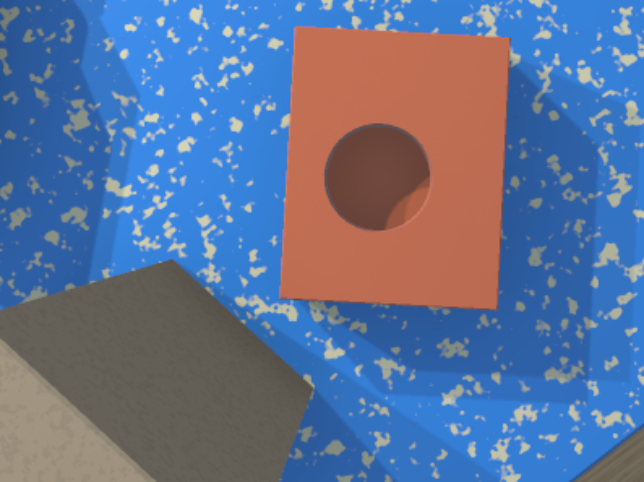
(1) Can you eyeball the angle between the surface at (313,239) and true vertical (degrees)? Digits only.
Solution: 90
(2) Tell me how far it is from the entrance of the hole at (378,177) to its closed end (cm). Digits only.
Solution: 1.7
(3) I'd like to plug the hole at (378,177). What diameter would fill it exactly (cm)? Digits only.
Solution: 3.8
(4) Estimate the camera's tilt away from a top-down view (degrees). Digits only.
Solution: 5
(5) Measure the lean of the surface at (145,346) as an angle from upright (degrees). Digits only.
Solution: 0
